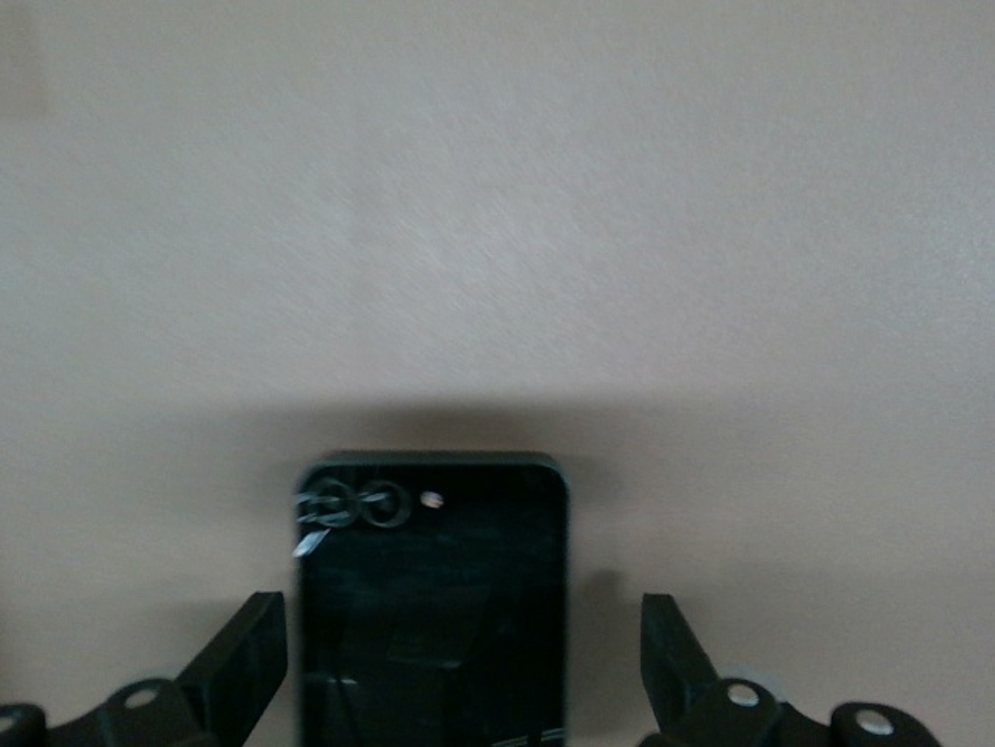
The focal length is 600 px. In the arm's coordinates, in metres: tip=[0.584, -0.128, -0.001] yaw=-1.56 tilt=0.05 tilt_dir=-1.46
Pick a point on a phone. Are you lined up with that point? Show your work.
Phone: pixel (429, 553)
Spot straight below the gripper: (464, 608)
Error right in the picture: about -0.008 m
Error up in the picture: about 0.022 m
Picture right, in the arm's axes = (cos(yaw), sin(yaw)) = (cos(-1.56), sin(-1.56)) = (0.011, -1.000)
Picture up, in the arm's axes = (-sin(yaw), cos(yaw)) = (1.000, 0.011)
Move = error right * picture right + error up * picture up = -0.008 * (0.011, -1.000) + 0.022 * (1.000, 0.011) = (0.022, 0.008) m
New position = tip + move = (0.584, -0.128) + (0.022, 0.008) = (0.606, -0.120) m
Length of the move = sqrt(0.022^2 + 0.008^2) = 0.023 m
Lined up (within 0.02 m)? 0.023 >= 0.02, so no
